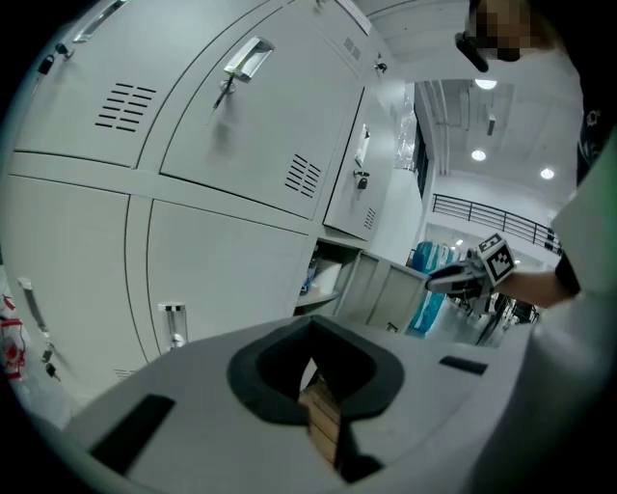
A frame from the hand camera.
<question>checking depth order, the spot at pixel 336,180 or the open locker nearer the camera? It may not be in the frame, in which case answer "None".</question>
<answer>spot at pixel 336,180</answer>
<question>Is the spot at pixel 238,298 more than 4.4 inches from where the picture was taken?</question>
<answer>yes</answer>
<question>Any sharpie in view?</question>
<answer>no</answer>
<question>Say how far the spot at pixel 286,225 is from the spot at pixel 253,280. Report lengths in inches. Just the number.</question>
<answer>4.6</answer>
